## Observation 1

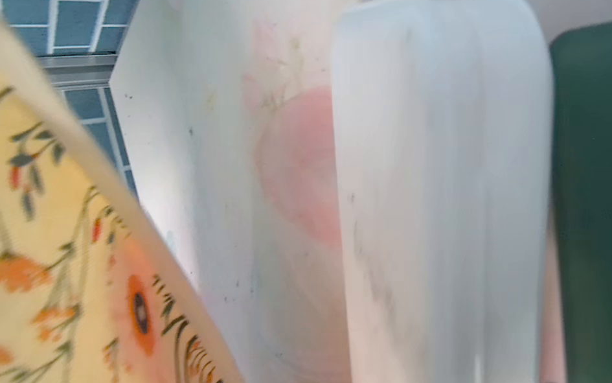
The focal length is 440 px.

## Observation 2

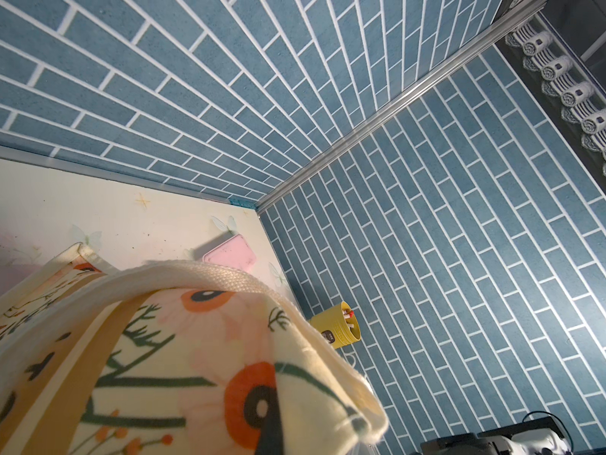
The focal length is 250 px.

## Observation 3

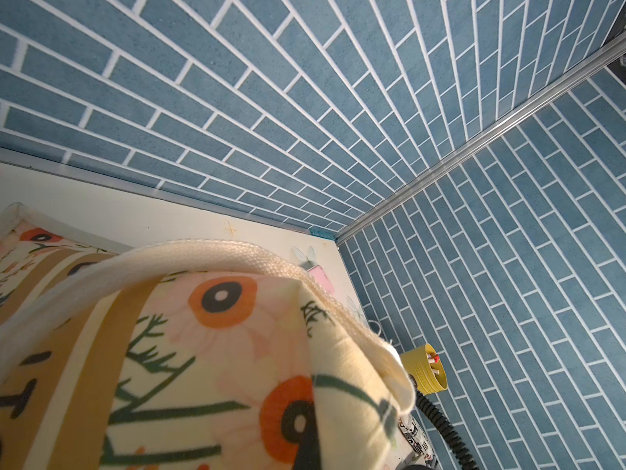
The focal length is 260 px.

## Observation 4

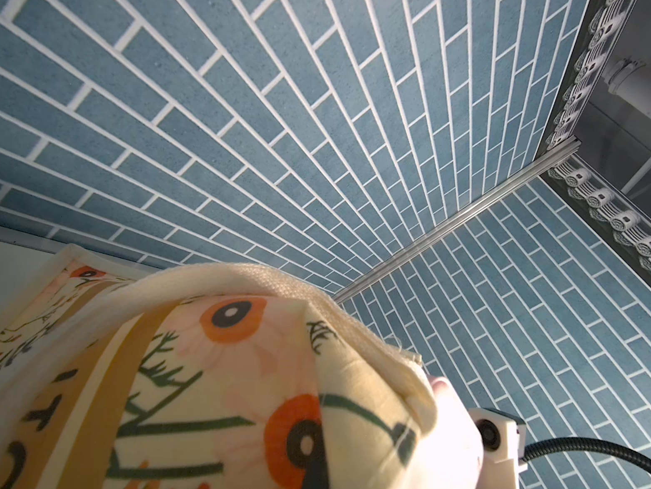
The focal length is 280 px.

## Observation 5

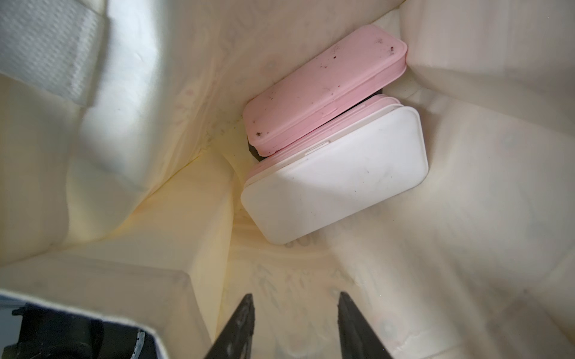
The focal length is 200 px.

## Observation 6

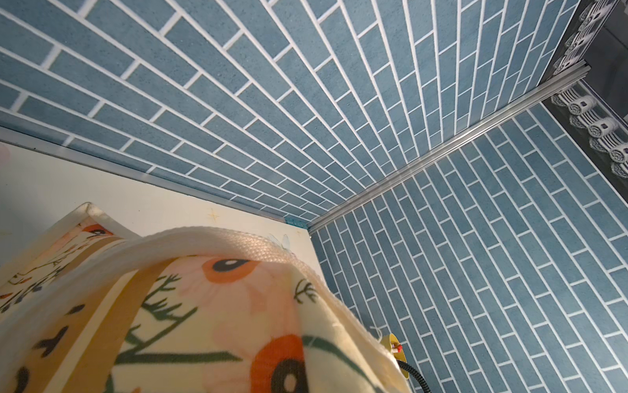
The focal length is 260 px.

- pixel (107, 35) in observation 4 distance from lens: 28.6cm
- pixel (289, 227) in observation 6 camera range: 87.1cm
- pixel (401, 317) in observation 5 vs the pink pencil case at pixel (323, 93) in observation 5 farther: the pink pencil case at pixel (323, 93) in observation 5
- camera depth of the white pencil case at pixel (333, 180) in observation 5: 21.9cm
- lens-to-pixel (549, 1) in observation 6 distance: 51.7cm
